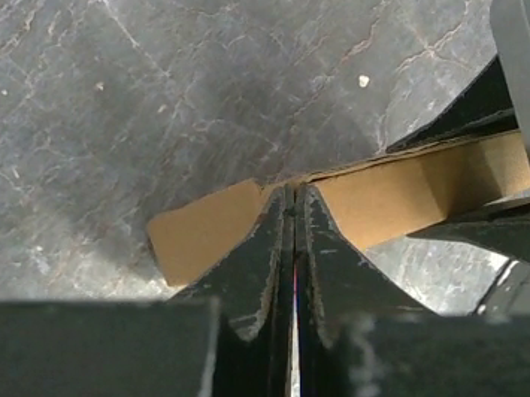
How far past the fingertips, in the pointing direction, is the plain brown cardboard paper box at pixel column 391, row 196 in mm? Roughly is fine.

Roughly 22 mm.

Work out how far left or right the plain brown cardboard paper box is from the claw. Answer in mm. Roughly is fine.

Right 31 mm.

